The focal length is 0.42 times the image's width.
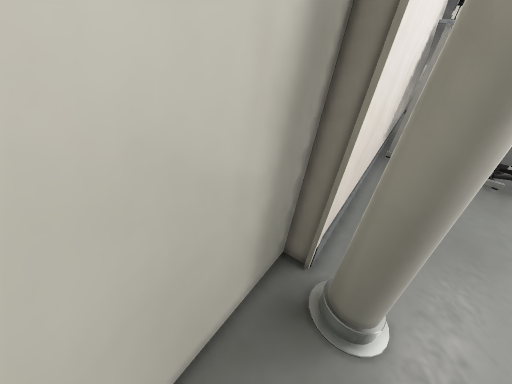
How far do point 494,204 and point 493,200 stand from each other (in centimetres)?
7.2

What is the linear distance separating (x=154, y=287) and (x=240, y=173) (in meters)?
0.175

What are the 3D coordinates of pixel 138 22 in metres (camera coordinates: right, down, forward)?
(-0.074, -0.106, 0.140)

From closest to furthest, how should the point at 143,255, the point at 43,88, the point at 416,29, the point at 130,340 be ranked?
the point at 43,88
the point at 143,255
the point at 130,340
the point at 416,29

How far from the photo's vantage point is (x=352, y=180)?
818 millimetres

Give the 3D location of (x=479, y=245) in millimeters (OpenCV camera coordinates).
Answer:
(921, 220, 922)

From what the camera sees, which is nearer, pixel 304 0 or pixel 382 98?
pixel 304 0

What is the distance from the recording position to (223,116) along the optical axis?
0.240m

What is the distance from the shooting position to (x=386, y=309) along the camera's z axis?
0.461m

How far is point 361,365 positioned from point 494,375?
30.7cm

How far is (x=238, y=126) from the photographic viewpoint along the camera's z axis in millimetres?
269

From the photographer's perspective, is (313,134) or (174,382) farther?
(313,134)

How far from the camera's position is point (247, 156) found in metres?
0.313

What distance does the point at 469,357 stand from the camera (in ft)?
1.709

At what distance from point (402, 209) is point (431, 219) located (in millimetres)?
40

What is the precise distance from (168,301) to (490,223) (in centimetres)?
150.3

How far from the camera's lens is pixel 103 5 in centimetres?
12.3

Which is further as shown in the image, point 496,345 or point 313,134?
point 496,345

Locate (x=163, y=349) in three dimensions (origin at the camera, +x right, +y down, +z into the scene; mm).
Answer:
(-135, 230, 327)

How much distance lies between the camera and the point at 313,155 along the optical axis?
0.556 metres

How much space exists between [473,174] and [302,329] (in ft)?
1.470

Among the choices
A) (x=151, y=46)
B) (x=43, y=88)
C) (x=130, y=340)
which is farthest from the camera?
(x=130, y=340)

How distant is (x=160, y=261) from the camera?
246 mm
